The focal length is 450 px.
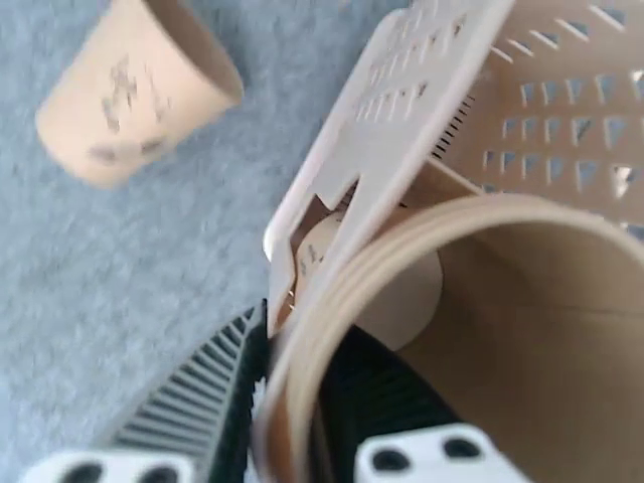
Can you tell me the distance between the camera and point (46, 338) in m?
0.300

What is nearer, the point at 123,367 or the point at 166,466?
the point at 166,466

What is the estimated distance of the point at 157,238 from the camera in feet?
0.927

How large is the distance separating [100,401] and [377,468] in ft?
0.962

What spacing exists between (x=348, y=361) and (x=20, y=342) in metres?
0.284

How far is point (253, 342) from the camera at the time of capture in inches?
4.45

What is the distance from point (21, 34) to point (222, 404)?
0.269 meters

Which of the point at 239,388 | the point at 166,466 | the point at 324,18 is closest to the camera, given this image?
the point at 166,466

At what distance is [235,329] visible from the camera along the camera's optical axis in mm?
117

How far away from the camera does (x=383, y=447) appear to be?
7.5cm

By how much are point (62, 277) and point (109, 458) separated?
0.252m

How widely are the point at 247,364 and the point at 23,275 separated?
25.2 centimetres

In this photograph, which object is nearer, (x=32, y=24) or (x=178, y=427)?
(x=178, y=427)

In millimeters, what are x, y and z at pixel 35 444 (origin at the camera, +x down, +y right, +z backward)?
(143, -198, -318)

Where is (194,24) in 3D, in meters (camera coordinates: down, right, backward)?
(-0.114, -0.065, -0.241)

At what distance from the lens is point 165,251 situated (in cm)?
28.5

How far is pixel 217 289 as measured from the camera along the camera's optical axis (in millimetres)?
291

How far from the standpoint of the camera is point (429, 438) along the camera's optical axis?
77 mm

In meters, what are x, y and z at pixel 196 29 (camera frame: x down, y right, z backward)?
(-0.112, -0.065, -0.242)

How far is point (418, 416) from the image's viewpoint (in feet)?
0.288

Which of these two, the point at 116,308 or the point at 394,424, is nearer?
the point at 394,424

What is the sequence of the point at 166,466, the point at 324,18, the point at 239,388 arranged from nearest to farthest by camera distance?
1. the point at 166,466
2. the point at 239,388
3. the point at 324,18

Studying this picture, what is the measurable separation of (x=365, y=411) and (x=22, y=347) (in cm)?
29.7
